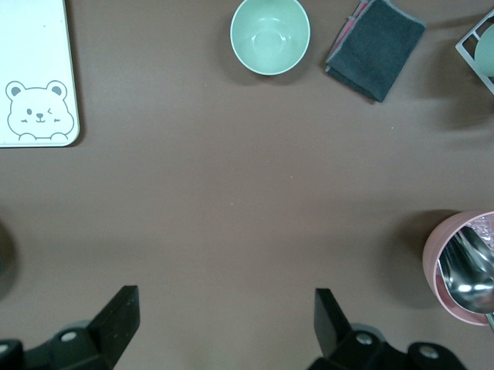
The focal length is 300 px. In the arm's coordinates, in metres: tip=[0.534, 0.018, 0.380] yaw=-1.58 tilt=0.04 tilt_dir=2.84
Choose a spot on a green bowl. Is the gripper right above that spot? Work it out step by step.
Green bowl: pixel (270, 30)
Spot straight below the gripper: (243, 187)
Offset right in the image ≈ 0.048 m
Offset up in the image ≈ 0.257 m
Image right, in the arm's axes = (cos(yaw), sin(yaw)) = (cos(-1.58), sin(-1.58)) = (-0.009, -1.000)
Image up, in the arm's axes = (-sin(yaw), cos(yaw)) = (1.000, -0.009)
Move = offset right × image right + offset up × image up = 0.048 × (-0.009, -1.000) + 0.257 × (1.000, -0.009) = (0.257, -0.050) m
Goal = tip + move = (0.534, 0.018) + (0.257, -0.050) = (0.791, -0.032) m
Length of the move = √(0.257² + (-0.050)²) = 0.262 m
Lined up (within 0.02 m)? 0.262 ≥ 0.02, so no
